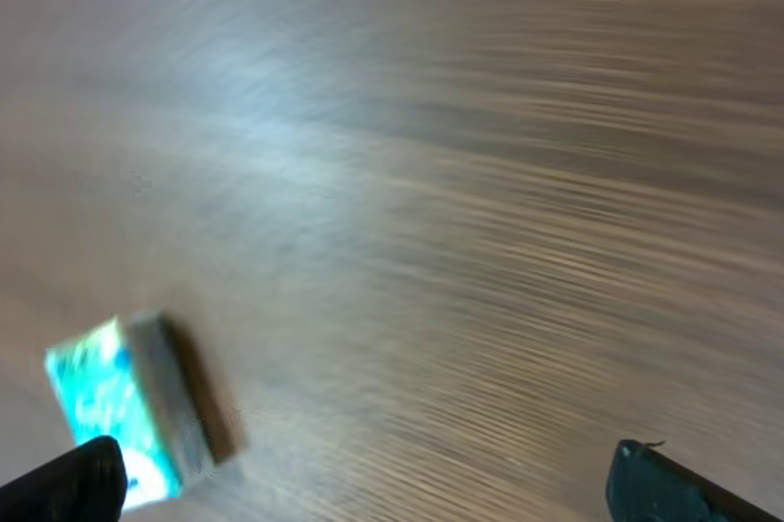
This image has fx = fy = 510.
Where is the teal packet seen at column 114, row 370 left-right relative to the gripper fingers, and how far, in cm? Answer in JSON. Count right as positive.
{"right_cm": -10.2}
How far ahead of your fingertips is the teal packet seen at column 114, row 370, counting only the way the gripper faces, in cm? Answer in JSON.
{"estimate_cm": 9.6}
